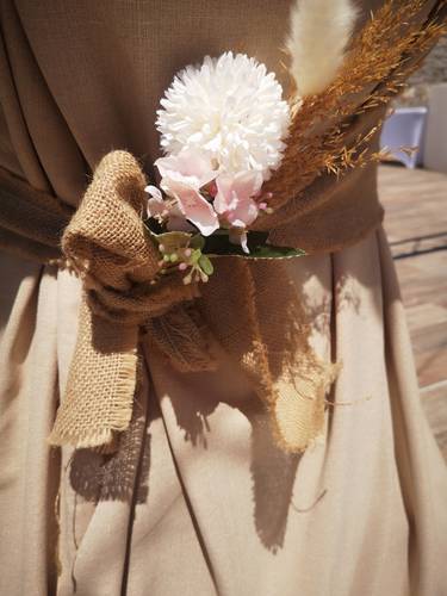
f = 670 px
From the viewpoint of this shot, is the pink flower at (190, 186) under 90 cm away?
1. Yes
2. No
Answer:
1. Yes
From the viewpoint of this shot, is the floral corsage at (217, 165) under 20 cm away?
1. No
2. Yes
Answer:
1. No
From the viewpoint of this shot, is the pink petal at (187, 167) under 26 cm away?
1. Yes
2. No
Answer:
2. No
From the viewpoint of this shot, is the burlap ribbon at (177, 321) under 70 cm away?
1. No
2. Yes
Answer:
2. Yes
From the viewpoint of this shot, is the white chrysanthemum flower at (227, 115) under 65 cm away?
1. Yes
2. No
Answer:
1. Yes
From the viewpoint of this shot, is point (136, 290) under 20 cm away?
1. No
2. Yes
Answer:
1. No
